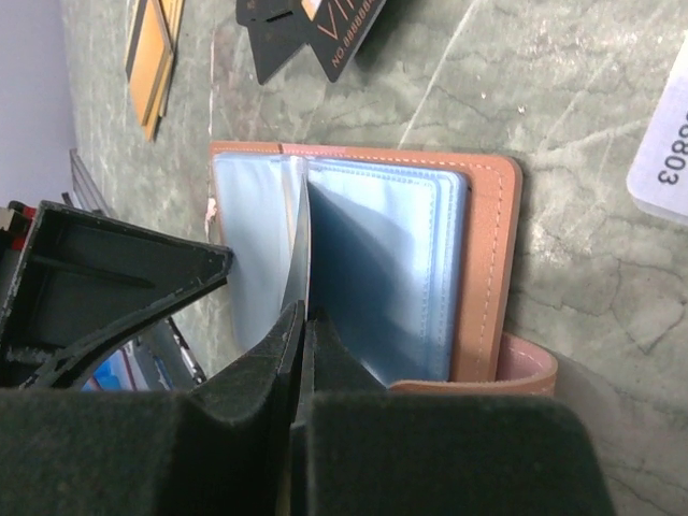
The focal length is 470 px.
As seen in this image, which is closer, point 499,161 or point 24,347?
point 499,161

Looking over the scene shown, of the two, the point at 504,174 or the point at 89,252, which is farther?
the point at 89,252

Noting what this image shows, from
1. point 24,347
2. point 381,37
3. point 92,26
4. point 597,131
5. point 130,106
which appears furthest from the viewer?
point 92,26

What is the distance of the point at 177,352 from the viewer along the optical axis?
0.368m

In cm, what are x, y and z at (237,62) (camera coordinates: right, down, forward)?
(-4.8, -8.7, 20.5)

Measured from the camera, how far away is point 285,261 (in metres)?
0.185

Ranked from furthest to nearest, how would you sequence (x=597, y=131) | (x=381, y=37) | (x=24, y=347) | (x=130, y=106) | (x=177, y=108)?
1. (x=130, y=106)
2. (x=177, y=108)
3. (x=24, y=347)
4. (x=381, y=37)
5. (x=597, y=131)

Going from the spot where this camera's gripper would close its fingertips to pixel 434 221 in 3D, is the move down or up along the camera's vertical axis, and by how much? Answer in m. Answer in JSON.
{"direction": "up", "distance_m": 0.027}

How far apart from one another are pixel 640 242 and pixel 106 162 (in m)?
0.517

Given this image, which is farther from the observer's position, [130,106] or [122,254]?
[130,106]

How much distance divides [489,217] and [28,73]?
2.357ft

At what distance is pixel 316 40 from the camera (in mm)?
140

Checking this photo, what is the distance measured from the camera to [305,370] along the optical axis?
0.090m

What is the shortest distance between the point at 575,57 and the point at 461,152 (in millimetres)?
32

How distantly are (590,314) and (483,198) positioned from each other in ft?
0.109

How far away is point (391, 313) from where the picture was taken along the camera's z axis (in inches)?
5.34

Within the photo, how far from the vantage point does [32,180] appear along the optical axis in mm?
673

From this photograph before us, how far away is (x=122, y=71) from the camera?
0.372 metres

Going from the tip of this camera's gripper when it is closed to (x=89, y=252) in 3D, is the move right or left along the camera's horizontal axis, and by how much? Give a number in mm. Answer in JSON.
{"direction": "left", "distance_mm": 99}

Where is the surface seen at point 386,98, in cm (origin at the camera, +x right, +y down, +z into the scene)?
(1.2, -4.6, 13.3)

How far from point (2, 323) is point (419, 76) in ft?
0.587

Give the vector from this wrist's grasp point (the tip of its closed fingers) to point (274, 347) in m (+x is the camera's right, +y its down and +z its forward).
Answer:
(-0.004, 0.002, -0.046)

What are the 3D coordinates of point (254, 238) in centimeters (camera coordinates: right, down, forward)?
(-3.9, -0.9, 20.1)

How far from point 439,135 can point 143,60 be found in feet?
0.828

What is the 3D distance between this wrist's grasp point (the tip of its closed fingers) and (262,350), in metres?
0.048

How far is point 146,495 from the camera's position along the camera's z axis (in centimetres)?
2.9

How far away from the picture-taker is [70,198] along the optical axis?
714 millimetres
